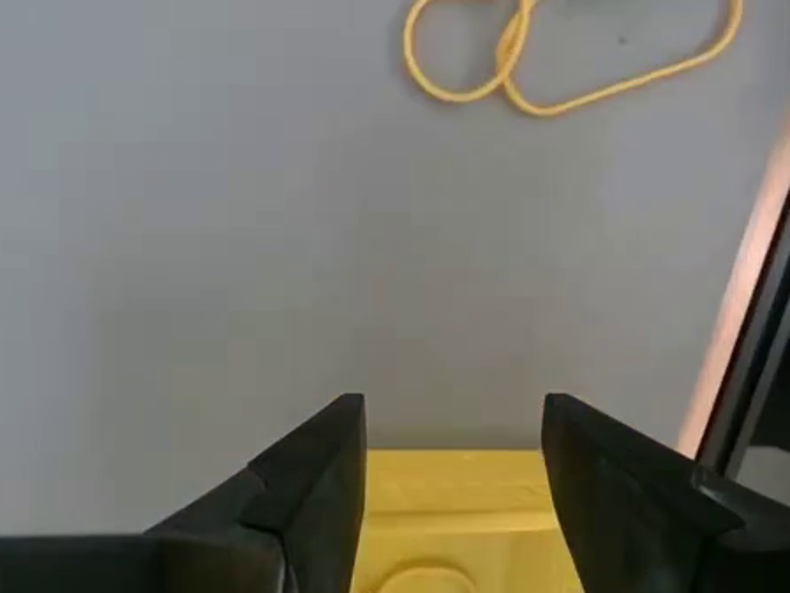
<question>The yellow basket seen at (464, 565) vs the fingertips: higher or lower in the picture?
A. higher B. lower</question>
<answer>B</answer>
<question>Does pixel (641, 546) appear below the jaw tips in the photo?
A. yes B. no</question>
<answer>A</answer>
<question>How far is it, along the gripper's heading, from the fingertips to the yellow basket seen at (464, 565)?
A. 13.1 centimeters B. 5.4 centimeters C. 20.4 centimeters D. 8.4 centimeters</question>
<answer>B</answer>
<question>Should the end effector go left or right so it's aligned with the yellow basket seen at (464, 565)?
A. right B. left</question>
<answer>A</answer>
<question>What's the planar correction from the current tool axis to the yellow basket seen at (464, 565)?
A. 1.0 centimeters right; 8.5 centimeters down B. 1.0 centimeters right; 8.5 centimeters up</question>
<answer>A</answer>
